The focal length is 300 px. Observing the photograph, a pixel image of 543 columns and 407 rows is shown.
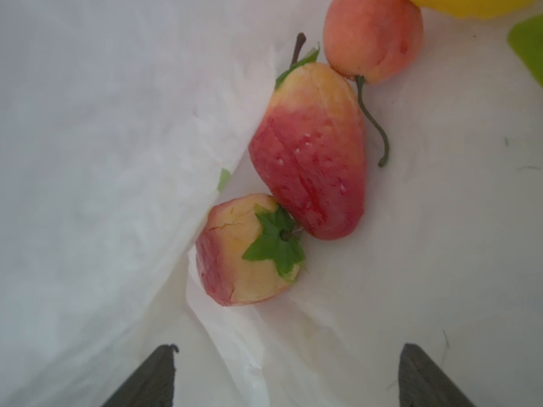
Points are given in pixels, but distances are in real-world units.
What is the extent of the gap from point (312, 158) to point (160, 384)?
9.4 cm

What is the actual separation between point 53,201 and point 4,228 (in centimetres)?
4.0

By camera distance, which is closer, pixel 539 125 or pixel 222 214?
pixel 539 125

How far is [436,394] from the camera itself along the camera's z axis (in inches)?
2.97

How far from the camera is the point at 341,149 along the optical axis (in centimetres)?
13.0

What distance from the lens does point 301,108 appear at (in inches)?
5.16

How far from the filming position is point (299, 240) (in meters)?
0.158

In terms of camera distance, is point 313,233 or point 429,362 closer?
point 429,362

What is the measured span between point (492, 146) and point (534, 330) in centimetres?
5.7

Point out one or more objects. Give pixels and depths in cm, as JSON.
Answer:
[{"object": "small strawberry", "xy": [248, 254], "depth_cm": 14.8}, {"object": "larger strawberry", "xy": [309, 156], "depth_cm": 13.3}, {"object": "red-pink round fruit", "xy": [373, 26], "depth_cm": 11.5}]

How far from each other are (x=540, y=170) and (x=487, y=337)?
0.054 metres

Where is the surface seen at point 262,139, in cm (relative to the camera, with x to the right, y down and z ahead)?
(-0.4, -2.9, 14.3)

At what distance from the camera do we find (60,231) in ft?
0.826

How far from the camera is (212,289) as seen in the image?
0.159m

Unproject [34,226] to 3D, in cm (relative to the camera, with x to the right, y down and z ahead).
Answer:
(-20.0, 1.8, 24.6)

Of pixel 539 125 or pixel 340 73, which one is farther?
pixel 340 73

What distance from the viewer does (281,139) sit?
13.6cm

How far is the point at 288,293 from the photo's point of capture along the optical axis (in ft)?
0.531
